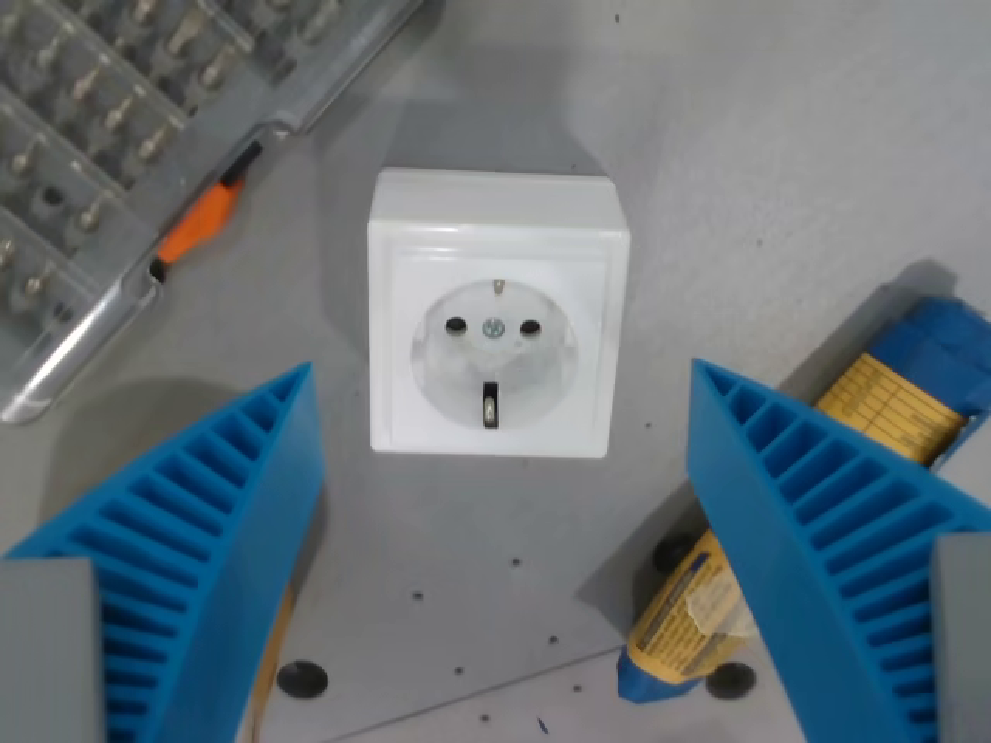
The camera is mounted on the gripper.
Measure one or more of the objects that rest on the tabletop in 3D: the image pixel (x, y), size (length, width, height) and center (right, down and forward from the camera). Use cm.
1. white power socket: [496, 301], [6.0, 6.0, 5.1], [-0.1, -1.7, 24.4] cm

